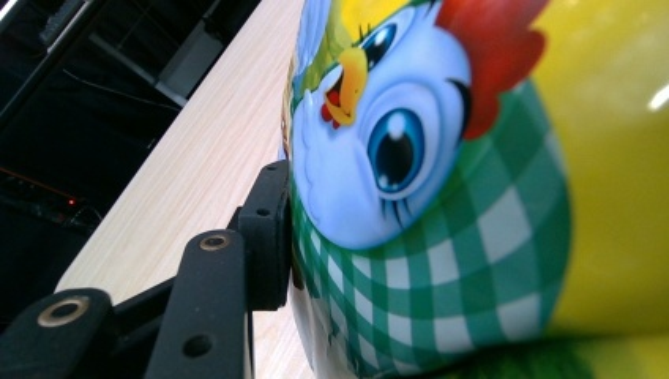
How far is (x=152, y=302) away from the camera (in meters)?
0.073

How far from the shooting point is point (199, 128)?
0.415m

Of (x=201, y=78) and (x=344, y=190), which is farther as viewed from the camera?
(x=201, y=78)

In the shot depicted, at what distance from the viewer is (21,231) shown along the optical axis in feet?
3.872

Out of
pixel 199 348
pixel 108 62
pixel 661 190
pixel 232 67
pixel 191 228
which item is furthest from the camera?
pixel 108 62

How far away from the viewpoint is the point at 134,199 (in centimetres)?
42.9

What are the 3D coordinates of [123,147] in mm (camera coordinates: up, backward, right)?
(190, -1545, -954)

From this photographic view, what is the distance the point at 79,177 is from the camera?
1.549 meters

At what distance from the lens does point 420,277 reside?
5.5cm

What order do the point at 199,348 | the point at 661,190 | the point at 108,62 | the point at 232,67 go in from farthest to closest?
the point at 108,62, the point at 232,67, the point at 199,348, the point at 661,190

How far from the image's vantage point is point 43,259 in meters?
1.215

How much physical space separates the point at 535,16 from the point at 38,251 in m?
1.604

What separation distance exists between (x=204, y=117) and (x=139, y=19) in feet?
5.089

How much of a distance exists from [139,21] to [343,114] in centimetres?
193.5

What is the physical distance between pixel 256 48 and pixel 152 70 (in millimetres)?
1243

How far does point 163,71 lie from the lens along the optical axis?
1.464 meters

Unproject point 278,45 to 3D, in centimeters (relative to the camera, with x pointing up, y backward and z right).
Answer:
(16.7, -39.6, -6.4)

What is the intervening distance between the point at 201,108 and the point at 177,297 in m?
0.423

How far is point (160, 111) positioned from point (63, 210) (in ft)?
2.047

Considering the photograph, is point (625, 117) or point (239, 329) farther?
point (239, 329)

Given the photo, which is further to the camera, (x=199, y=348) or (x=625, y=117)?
(x=199, y=348)

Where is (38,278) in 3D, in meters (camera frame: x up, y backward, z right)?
(-0.315, -1.202, -1.045)

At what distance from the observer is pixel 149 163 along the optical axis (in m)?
0.457
